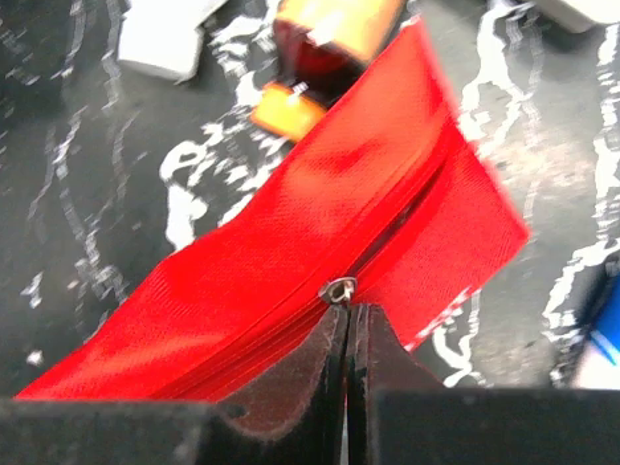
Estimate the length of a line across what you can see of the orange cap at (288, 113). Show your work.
Physical span ≈ 1.7 cm
Edges: (278, 134), (297, 95)
Apparent span = √((297 − 278)² + (134 − 95)²) = 43 px
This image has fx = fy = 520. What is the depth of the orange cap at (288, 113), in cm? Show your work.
Depth = focal length × physical span / apparent span = 520 × 1.7 / 43 = 20.6 cm
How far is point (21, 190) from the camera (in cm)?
25.0
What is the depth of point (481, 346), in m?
0.25
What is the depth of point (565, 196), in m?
0.24
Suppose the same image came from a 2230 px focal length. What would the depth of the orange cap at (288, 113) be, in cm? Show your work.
Depth = focal length × physical span / apparent span = 2230 × 1.7 / 43 = 88.2 cm
